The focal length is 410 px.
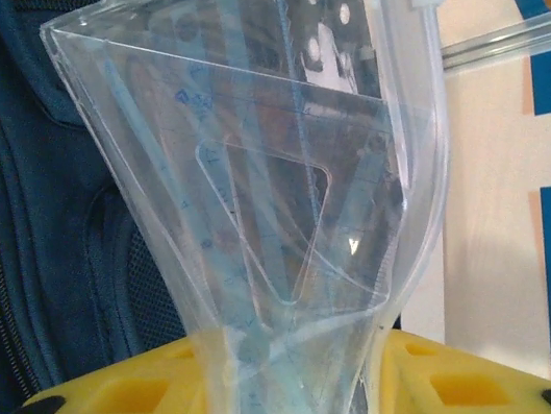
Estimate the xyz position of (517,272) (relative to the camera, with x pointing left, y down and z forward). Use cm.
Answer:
(-35.4, 9.6, 58.1)

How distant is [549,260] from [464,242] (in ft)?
0.390

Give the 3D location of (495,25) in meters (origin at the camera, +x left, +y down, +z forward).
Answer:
(-0.330, -0.272, 0.587)

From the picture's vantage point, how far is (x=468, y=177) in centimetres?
64.4

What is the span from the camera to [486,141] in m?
0.633

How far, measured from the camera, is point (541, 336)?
55.3cm

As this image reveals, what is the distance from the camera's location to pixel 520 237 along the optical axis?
1.920ft

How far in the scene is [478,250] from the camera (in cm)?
62.0

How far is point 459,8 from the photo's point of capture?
0.556 m

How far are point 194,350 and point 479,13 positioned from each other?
64.9 centimetres

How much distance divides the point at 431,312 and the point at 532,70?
0.401 metres

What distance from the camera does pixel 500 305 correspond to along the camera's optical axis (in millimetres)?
590

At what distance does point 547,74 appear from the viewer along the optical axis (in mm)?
588

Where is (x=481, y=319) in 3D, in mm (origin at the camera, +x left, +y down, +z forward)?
(-312, 170, 604)

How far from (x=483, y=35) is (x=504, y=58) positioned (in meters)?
0.051

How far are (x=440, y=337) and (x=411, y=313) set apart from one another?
0.326 feet

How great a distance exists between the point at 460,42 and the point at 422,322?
442 millimetres

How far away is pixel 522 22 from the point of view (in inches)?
22.67
